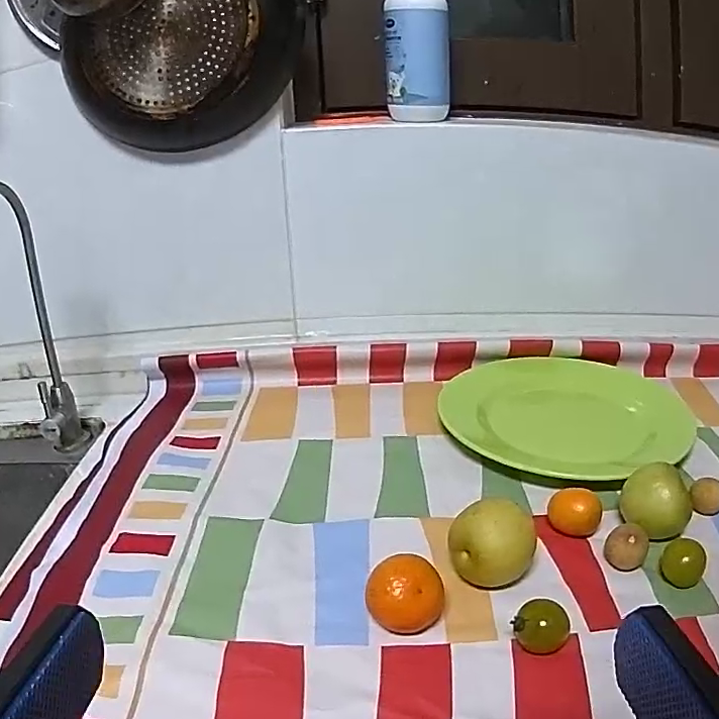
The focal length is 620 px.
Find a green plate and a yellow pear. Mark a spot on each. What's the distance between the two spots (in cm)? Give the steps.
Green plate: at (569, 417), depth ≈ 50.9 cm
Yellow pear: at (493, 543), depth ≈ 32.2 cm
Difference across the image ≈ 13.0 cm
Depth difference = 50.9 - 32.2 = 18.7 cm
Distance = sqrt(difference across the image^2 + depth difference^2) = sqrt(13.0^2 + 18.7^2) = 22.8 cm
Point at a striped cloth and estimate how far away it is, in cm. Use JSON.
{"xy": [447, 718], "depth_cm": 26.2}
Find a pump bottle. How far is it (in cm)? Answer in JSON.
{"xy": [417, 41], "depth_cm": 47.3}
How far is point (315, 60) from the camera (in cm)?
53.4
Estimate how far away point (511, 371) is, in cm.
57.0
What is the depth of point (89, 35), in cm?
42.1
